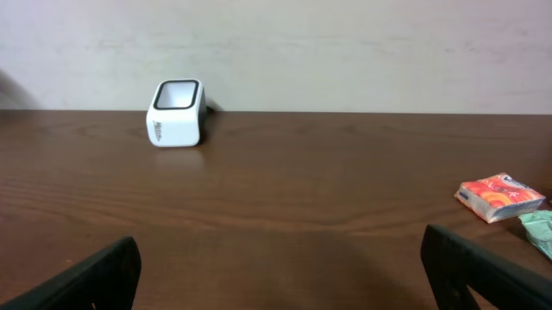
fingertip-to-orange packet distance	0.340 m
